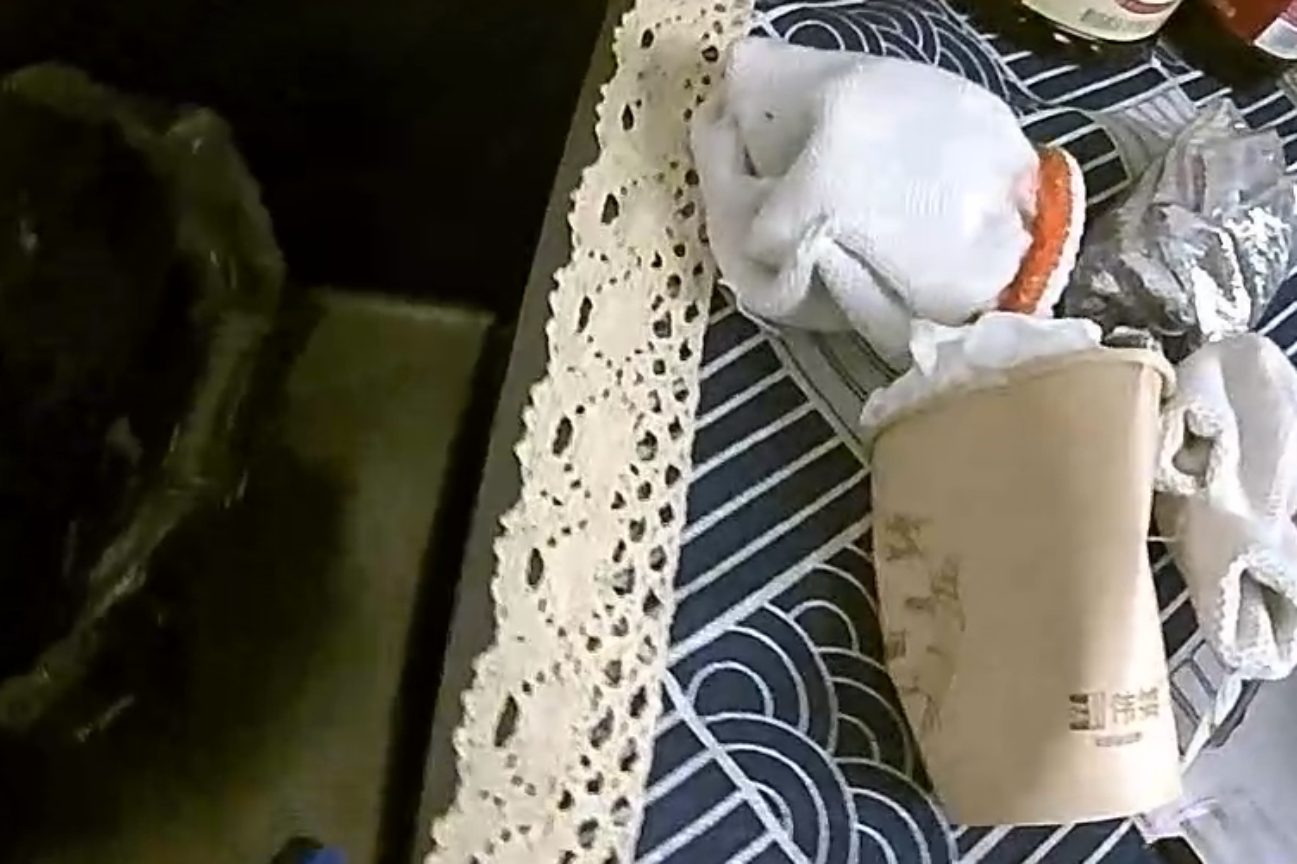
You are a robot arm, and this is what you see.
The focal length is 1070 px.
Where, right or left, would the paper cup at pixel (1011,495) be in a left-right mirrored copy of the picture?
=> Left
Drag the paper cup horizontally toward the nearest side edge of the frame. Which of its sides is at the front, right or left?
=> Right
